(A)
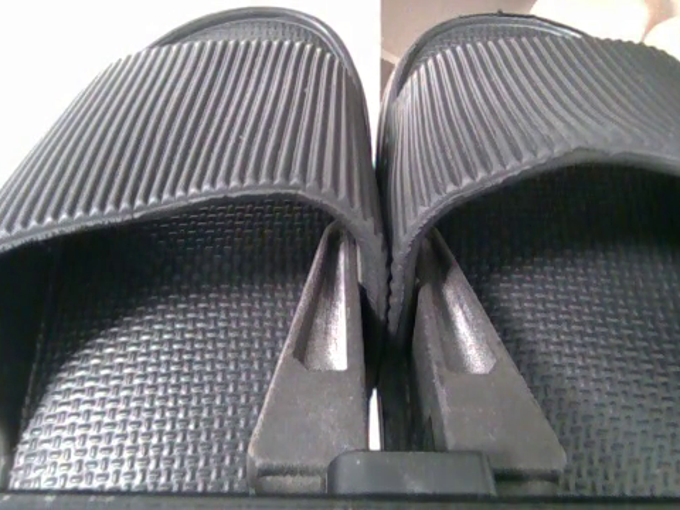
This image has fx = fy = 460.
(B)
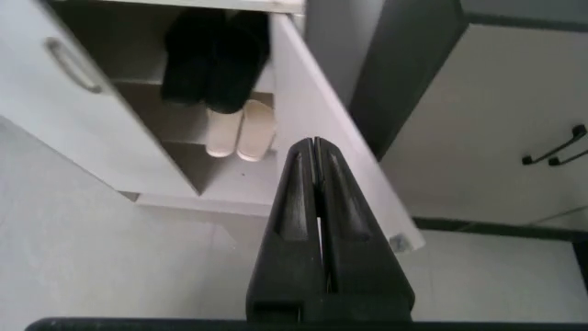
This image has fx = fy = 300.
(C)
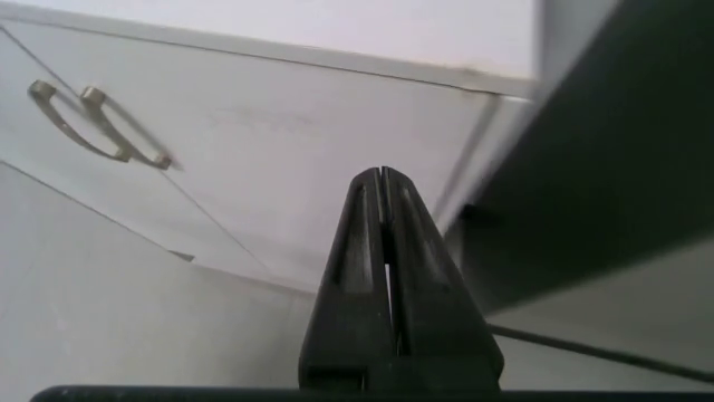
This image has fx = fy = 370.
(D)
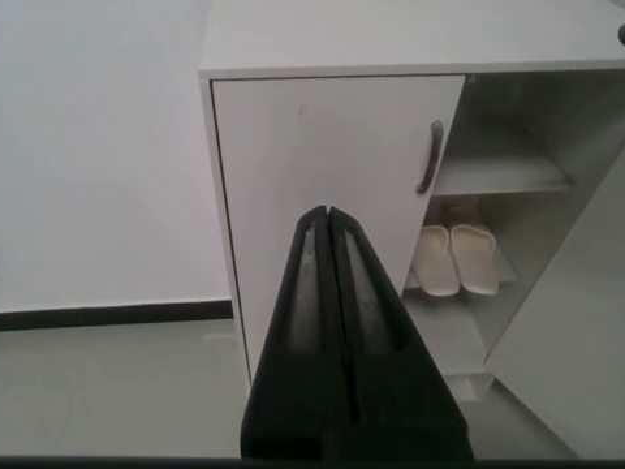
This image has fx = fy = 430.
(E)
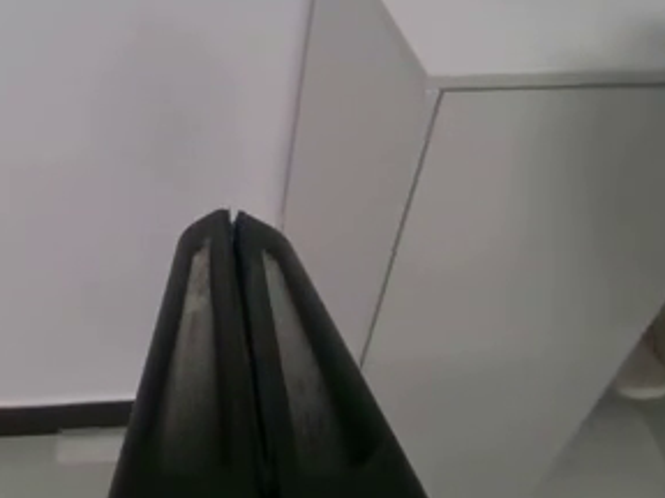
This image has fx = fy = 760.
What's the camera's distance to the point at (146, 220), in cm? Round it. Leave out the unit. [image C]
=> 63
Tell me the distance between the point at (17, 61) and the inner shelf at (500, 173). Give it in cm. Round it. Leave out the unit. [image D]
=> 84
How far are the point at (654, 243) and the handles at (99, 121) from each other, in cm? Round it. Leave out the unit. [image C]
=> 45
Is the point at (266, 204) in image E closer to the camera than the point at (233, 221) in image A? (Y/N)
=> N
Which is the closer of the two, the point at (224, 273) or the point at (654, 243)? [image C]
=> point at (654, 243)
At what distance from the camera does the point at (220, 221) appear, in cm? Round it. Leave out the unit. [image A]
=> 12
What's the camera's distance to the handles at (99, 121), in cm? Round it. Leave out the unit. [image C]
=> 29
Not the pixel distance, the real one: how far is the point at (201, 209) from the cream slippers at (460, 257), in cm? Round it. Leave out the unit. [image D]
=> 57
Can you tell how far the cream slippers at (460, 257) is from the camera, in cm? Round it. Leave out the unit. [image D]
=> 90
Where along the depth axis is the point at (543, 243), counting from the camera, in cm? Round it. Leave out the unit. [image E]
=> 68
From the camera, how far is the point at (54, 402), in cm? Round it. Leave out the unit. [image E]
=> 118
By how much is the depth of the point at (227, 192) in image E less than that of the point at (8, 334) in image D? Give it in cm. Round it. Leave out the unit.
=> 21
